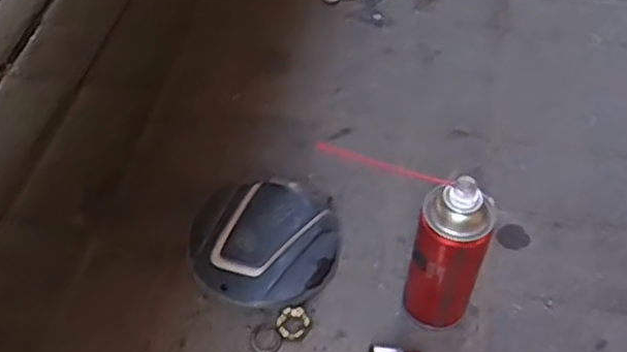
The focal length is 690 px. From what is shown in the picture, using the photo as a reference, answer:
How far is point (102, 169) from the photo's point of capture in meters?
0.739

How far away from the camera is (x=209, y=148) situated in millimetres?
756

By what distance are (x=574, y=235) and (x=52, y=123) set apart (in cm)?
57.2

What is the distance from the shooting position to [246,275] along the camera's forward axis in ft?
2.129

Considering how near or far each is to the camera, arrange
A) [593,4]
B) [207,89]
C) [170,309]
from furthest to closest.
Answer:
[593,4] > [207,89] > [170,309]

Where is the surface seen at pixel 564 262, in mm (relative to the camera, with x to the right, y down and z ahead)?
(248, 86, 685)

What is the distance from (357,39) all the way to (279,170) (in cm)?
22.7

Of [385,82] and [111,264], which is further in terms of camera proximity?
[385,82]

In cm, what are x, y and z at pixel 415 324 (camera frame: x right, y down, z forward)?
(9.5, 13.8, 64.3)

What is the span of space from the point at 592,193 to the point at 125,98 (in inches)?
20.52

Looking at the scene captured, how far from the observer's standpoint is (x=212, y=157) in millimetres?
750

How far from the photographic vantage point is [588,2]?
92.6 centimetres

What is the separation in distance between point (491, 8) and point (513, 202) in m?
0.332

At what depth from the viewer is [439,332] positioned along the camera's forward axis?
625 mm

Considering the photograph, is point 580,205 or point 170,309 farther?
point 580,205

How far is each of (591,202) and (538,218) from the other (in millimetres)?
61

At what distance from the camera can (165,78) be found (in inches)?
31.74

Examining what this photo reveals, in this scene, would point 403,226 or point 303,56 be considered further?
point 303,56

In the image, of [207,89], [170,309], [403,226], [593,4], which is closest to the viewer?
[170,309]

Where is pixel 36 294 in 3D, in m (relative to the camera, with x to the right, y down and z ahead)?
(-0.260, 0.112, 0.647)

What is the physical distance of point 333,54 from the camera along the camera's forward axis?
850 mm

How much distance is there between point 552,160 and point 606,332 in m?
0.202

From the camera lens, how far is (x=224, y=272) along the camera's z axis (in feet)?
2.134
